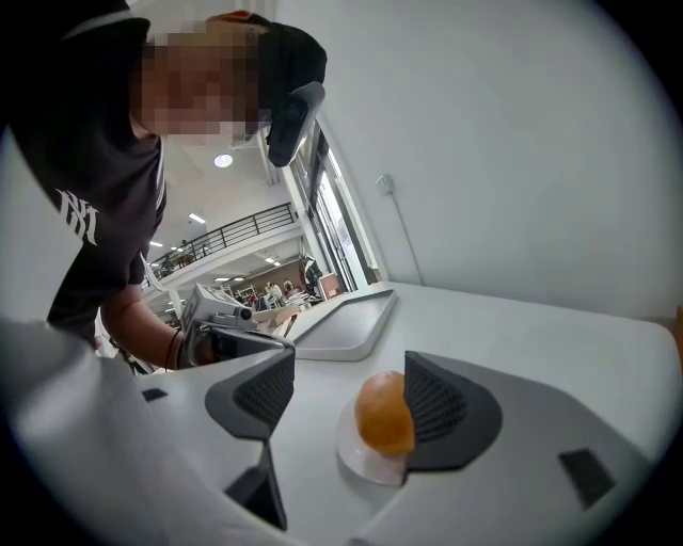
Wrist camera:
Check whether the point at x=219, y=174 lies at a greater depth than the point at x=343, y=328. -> yes
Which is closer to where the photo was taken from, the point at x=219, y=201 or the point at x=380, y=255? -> the point at x=380, y=255
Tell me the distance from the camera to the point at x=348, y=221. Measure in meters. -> 2.04 metres
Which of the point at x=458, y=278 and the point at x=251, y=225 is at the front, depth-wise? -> the point at x=458, y=278
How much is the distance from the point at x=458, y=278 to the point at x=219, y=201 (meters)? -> 6.39 metres
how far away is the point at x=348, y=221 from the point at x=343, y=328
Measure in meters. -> 1.78 metres
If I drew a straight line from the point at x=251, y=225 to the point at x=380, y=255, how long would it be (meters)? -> 5.07 metres
